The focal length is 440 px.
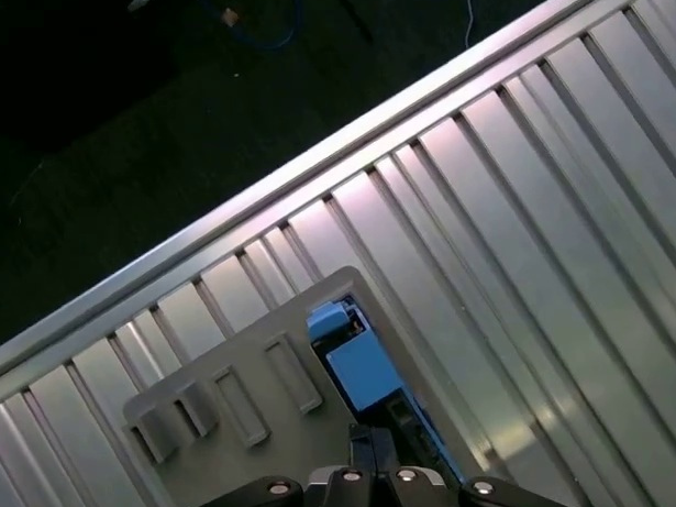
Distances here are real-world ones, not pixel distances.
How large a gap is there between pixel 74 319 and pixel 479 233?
32.0cm

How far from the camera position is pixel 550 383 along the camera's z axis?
323mm

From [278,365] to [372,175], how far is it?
6.35 inches

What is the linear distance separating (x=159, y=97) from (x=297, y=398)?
1.12 m

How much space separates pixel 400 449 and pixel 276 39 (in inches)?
48.93

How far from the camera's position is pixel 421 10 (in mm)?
1203

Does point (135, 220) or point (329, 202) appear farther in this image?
point (135, 220)

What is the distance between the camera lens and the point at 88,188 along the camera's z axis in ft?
3.86

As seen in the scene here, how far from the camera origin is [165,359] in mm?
333

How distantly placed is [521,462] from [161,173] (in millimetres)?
1119

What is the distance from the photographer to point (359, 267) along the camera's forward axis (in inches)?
13.07

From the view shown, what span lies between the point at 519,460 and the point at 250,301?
23.6 cm

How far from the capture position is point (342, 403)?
0.31 meters

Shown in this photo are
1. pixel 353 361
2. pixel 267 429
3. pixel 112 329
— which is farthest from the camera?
pixel 112 329

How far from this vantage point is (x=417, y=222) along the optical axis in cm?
33.5

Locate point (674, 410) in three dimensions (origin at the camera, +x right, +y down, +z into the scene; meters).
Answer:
(0.253, 0.118, 0.318)

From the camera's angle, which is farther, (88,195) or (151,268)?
(88,195)

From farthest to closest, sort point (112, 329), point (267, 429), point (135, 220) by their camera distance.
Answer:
point (135, 220) → point (112, 329) → point (267, 429)

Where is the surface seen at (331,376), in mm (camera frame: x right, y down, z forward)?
(-3, 50, 176)

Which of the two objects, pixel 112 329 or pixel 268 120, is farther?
pixel 268 120

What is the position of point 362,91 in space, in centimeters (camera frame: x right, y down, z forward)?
(6.6, -43.8, 118.4)

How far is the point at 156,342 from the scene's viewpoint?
0.33 metres

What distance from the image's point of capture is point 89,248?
3.832 ft
